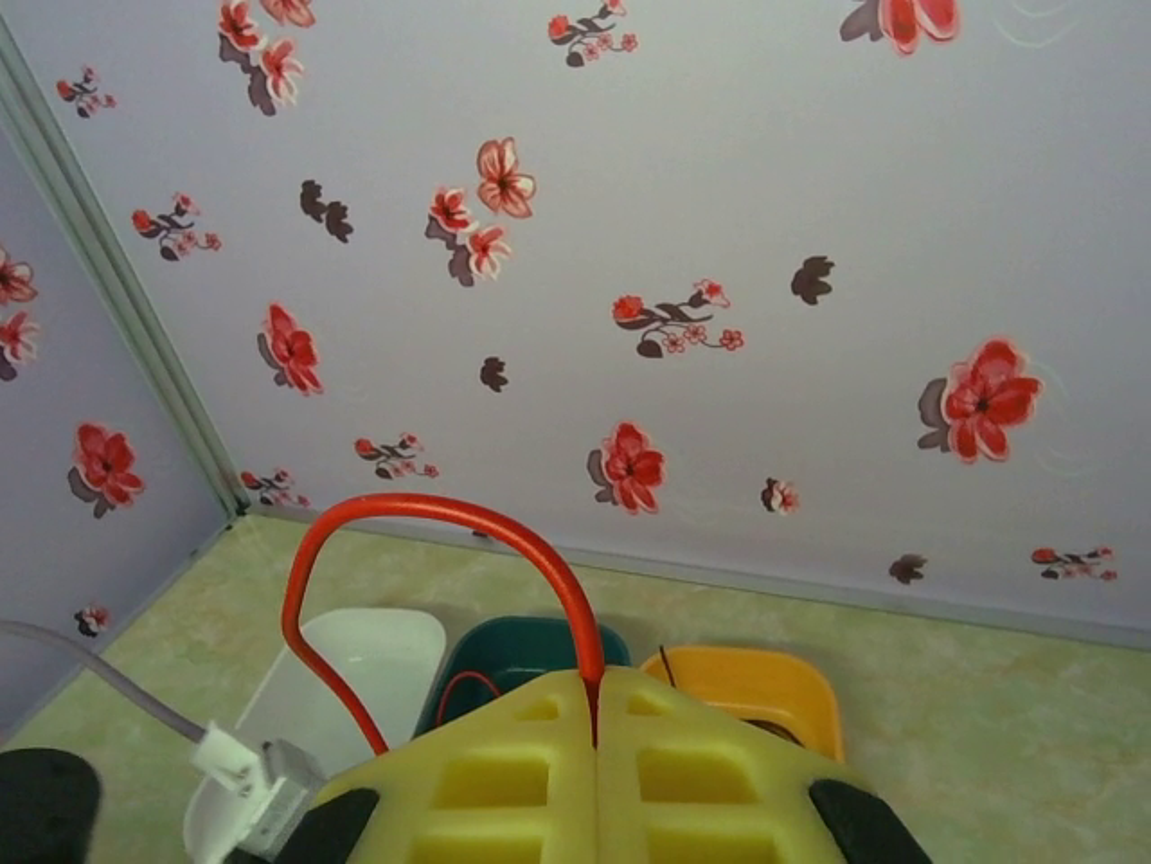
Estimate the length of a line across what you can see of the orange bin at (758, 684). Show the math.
True size ≈ 14.0 cm
Opposite edges: (675, 647), (839, 719)
Size in pixels = sqrt((839 - 675)^2 + (719 - 647)^2) = 179 px
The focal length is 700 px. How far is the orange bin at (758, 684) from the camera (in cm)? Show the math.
Distance from the camera = focal length * true size / size in pixels = 700 * 14.0 / 179 = 54.7 cm
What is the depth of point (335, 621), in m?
0.697
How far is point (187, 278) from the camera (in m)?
0.812
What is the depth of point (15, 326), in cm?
74.3
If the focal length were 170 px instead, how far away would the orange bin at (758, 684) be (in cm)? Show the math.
Distance from the camera = focal length * true size / size in pixels = 170 * 14.0 / 179 = 13.3 cm
